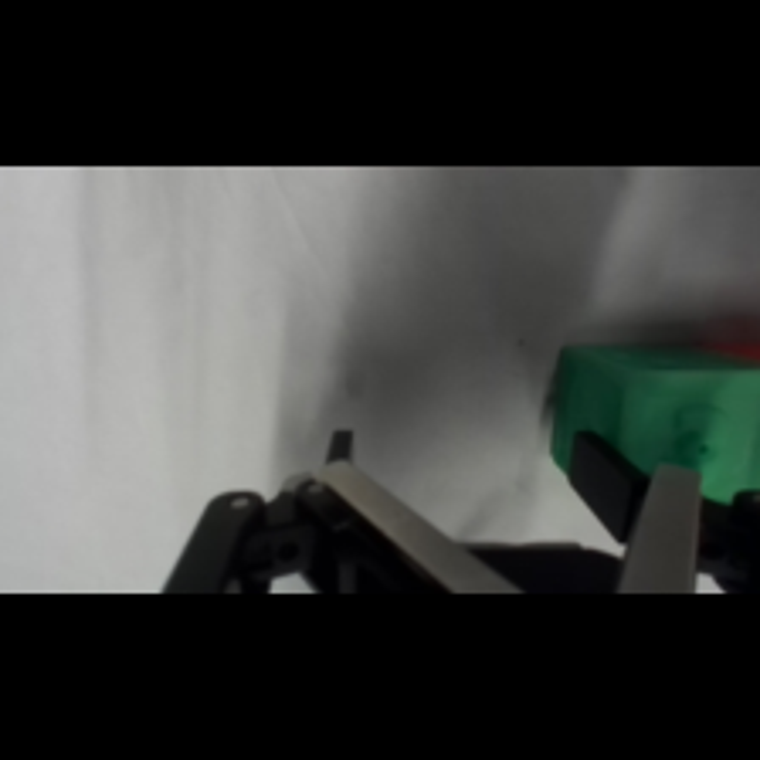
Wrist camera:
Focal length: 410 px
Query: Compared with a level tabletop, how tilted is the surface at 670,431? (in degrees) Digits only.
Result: 10
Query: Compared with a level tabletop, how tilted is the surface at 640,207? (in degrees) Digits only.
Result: 0
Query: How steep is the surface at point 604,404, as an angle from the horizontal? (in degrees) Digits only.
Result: 82
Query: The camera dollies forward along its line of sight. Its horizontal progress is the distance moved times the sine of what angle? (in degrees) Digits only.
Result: 13
